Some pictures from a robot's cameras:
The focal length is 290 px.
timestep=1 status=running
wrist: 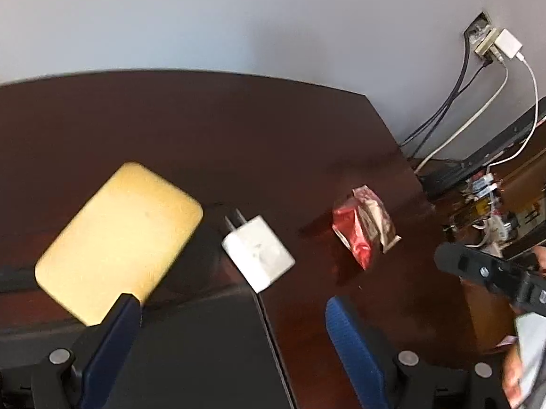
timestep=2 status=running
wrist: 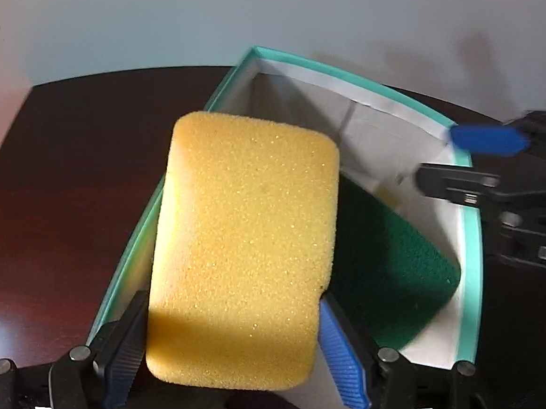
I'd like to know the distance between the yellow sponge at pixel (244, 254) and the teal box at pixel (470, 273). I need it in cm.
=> roughly 13.7 cm
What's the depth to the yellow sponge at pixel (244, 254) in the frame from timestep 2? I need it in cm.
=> roughly 10.9 cm
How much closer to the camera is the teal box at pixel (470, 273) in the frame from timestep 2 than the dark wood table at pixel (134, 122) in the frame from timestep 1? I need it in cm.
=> 14.4 cm
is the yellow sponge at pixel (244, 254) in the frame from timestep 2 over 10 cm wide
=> no
